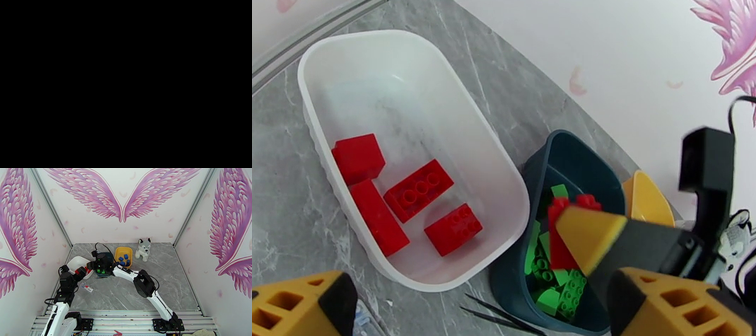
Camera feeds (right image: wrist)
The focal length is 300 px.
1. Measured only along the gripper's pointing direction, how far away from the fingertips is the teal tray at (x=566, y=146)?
About 28.9 cm, forward only.
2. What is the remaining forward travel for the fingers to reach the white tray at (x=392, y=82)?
Roughly 27.3 cm.
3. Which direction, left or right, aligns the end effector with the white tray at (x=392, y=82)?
I'm going with left.
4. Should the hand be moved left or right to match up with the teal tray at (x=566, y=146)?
Right, I think.
